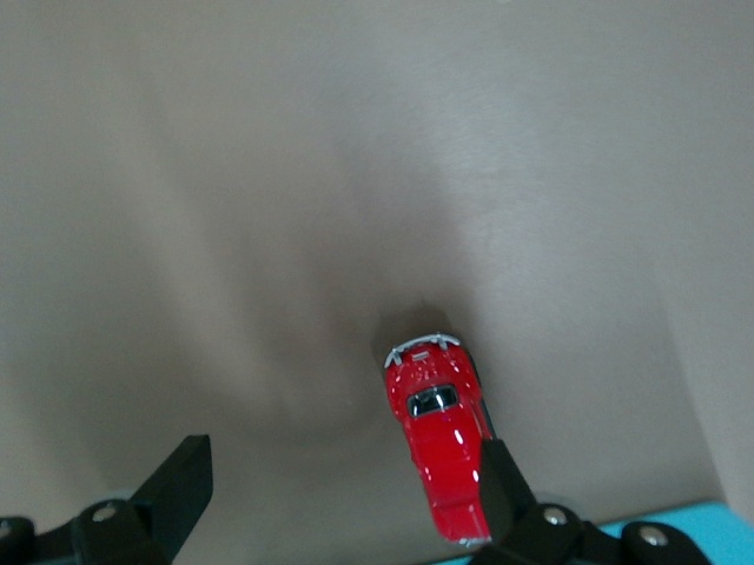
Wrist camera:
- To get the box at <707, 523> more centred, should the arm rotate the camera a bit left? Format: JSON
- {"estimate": "no"}
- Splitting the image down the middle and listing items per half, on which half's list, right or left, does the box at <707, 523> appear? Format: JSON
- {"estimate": "right"}
